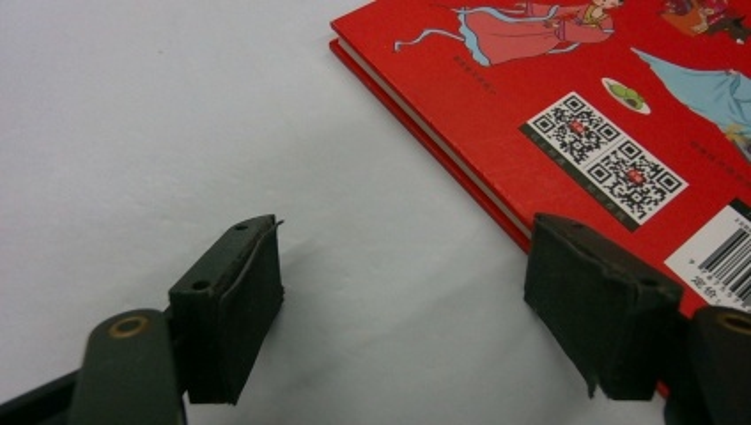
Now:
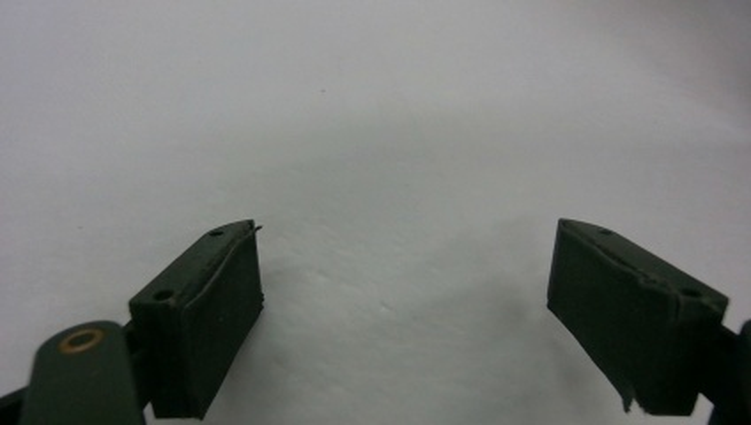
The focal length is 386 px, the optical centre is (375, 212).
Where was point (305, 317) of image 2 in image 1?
[151, 257]
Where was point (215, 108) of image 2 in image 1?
[53, 90]
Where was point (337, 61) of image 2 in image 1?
[172, 18]
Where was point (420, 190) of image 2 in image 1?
[257, 122]
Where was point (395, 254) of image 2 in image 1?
[234, 184]
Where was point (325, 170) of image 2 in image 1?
[164, 124]
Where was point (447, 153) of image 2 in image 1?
[284, 82]
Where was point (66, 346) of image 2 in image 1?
on the gripper
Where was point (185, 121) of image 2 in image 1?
[23, 108]
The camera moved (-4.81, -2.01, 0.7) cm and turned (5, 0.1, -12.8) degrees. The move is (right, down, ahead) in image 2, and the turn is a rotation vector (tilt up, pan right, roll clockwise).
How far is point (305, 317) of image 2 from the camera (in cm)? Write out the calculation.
Same point in image 1: (151, 257)
Lens distortion: small
Without the rotation = (151, 257) rotated by (-5, -0.1, 12.8) degrees = (140, 240)
Parallax in x = 140 - 305 = -165 px
Pixels from centre = 140 - 375 = -235 px
Depth = (focal length · move right - pixels from centre · move ahead) / parallax = (386 · (-4.81) - (-235) · 0.7) / (-165) = (-1856.66 - (-164.5)) / (-165) = -1692.16 / (-165) = 10.3 cm
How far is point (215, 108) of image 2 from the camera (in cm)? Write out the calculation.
Same point in image 1: (53, 90)
Lens distortion: small
Without the rotation = (53, 90) rotated by (-5, -0.1, 12.8) degrees = (92, 60)
Parallax in x = 92 - 215 = -123 px
Pixels from centre = 92 - 375 = -283 px
Depth = (focal length · move right - pixels from centre · move ahead) / parallax = (386 · (-4.81) - (-283) · 0.7) / (-123) = (-1856.66 - (-198.1)) / (-123) = -1658.56 / (-123) = 13.5 cm
